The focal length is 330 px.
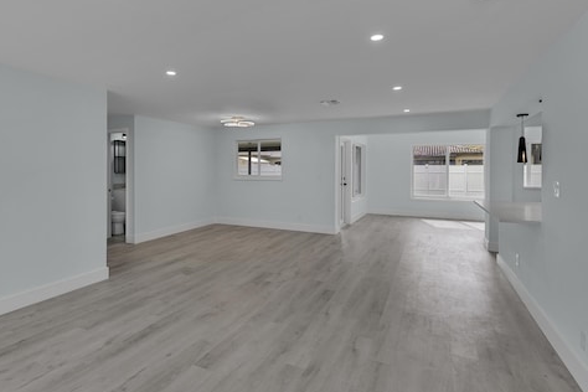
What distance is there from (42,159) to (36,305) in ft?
4.95

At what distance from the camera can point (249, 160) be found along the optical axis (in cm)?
786

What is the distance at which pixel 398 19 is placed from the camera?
83.8 inches

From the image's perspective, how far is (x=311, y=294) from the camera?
3.77 meters

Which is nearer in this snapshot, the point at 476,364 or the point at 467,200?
the point at 476,364

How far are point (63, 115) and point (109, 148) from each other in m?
3.67

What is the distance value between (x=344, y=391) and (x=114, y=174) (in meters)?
6.79

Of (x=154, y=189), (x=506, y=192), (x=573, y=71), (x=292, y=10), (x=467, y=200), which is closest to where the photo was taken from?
(x=292, y=10)

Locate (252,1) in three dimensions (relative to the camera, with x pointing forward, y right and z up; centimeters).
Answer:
(182, -25, 115)

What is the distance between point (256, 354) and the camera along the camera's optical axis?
2.56m

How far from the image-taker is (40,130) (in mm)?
3216

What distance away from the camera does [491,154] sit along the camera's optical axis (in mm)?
5434

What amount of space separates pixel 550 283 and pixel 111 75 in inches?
177

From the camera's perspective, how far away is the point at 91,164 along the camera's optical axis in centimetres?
379

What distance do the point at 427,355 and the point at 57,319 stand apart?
3207mm

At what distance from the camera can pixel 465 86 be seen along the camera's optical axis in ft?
13.1

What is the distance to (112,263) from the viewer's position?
473cm

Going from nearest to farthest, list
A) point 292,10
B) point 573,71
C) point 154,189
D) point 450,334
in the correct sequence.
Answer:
point 292,10, point 573,71, point 450,334, point 154,189

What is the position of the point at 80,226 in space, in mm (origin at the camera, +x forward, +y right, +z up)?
(3716, -2542, -349)

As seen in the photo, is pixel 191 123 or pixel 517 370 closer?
pixel 517 370

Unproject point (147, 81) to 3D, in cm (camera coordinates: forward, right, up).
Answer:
(351, -169, 132)

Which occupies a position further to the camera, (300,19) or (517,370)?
(517,370)

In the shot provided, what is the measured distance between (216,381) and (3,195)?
2717 millimetres
